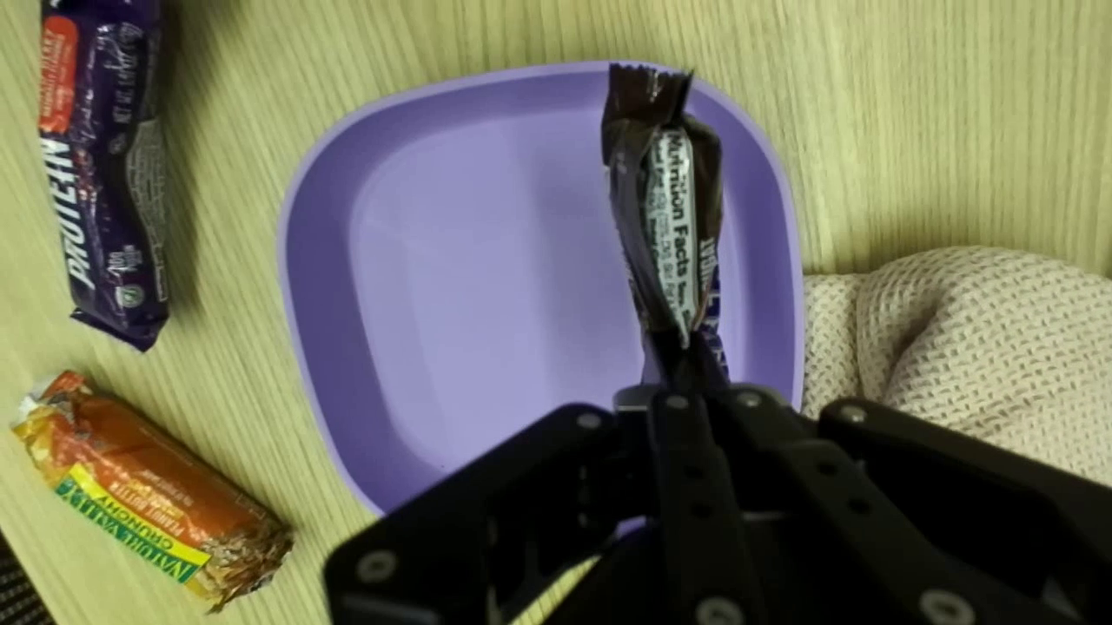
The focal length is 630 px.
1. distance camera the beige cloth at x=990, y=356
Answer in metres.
0.201 metres.
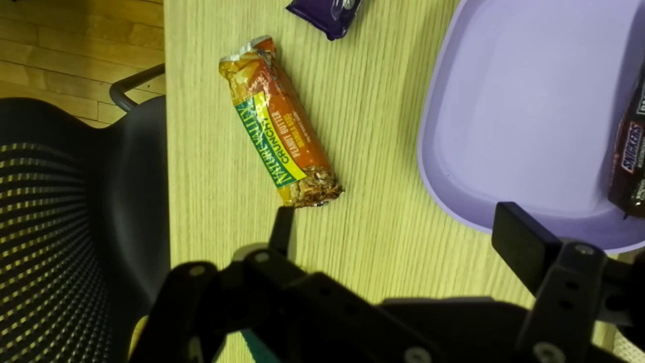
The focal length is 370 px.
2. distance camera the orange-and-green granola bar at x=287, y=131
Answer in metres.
0.254 metres.
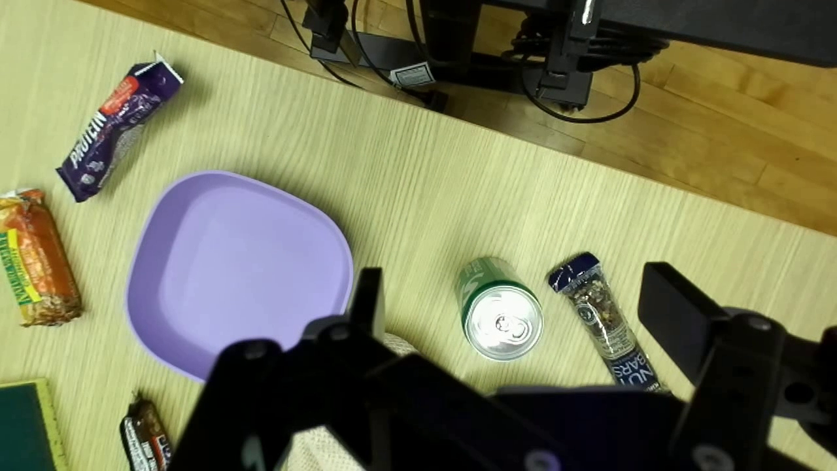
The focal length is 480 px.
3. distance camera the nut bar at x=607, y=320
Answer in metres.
0.408 metres.
